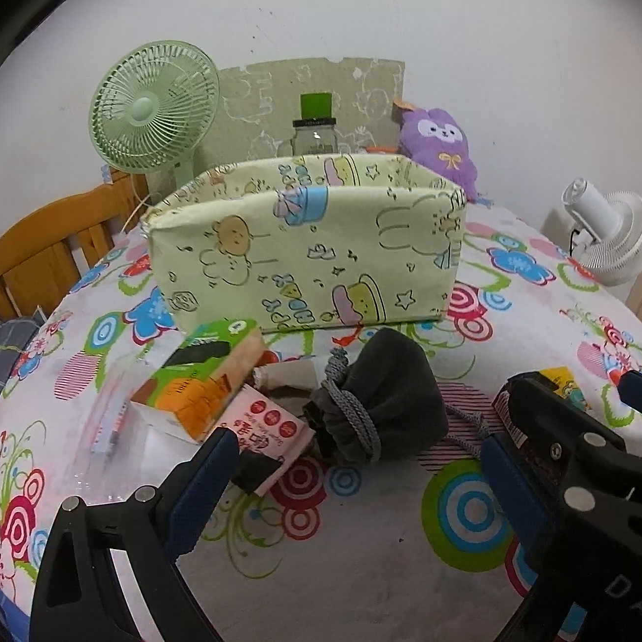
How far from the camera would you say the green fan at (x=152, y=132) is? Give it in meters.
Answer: About 0.265 meters
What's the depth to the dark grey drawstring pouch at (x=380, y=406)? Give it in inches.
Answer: About 4.8 inches
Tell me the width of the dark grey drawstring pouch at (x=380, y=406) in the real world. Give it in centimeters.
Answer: About 5.8 centimeters
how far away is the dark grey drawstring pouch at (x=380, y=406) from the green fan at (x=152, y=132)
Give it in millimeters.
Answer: About 450 millimeters
